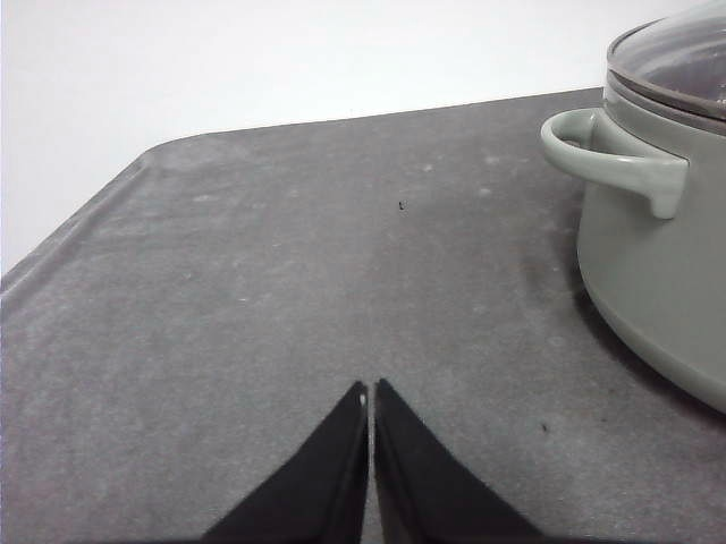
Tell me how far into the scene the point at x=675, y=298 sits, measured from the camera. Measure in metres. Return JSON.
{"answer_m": 0.219}
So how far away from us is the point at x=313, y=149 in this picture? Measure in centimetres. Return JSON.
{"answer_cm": 64.9}
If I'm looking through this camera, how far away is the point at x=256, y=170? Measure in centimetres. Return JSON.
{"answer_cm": 60.4}
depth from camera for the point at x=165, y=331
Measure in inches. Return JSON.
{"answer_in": 14.1}
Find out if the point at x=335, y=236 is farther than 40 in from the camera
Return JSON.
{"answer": false}
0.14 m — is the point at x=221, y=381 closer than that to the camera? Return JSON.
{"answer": false}
